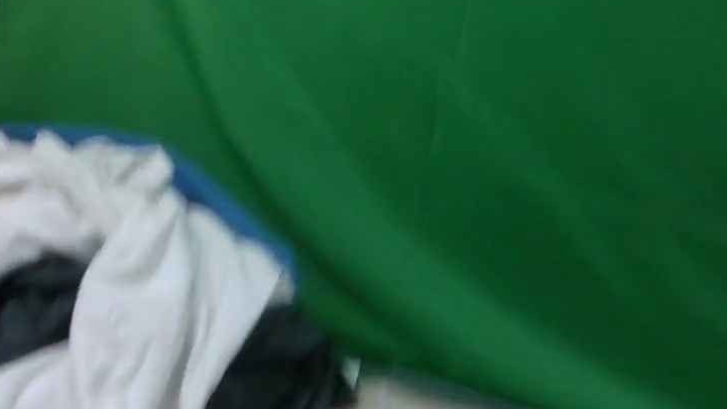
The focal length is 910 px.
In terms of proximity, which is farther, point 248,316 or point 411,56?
point 411,56

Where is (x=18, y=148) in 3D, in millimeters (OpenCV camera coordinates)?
(-196, -33, 548)

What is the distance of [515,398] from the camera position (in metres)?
0.671

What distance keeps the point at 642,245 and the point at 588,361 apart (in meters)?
0.099

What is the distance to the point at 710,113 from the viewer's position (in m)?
0.601

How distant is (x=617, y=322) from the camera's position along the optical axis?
661mm

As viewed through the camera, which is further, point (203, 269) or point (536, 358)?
point (536, 358)

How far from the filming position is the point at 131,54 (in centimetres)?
64.2

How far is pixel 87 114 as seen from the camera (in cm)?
65.7

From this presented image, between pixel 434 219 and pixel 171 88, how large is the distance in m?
0.203

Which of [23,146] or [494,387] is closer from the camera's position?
[23,146]

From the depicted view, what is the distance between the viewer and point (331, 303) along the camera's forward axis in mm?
670

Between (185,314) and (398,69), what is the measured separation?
0.227m

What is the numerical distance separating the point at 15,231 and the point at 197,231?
0.096m

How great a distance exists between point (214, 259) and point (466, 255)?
0.198m

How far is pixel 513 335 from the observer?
0.670 m

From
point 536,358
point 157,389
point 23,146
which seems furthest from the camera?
point 536,358

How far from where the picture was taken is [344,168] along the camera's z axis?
648 millimetres

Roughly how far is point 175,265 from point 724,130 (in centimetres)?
37.0

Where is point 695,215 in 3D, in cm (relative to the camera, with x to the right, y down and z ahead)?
(23.7, 0.8, 63.3)

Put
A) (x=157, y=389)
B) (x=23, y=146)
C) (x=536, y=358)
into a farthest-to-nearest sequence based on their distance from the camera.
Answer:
(x=536, y=358), (x=23, y=146), (x=157, y=389)

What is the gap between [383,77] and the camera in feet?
2.042

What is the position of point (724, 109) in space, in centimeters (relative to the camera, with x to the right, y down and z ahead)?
(24.6, -6.5, 59.8)
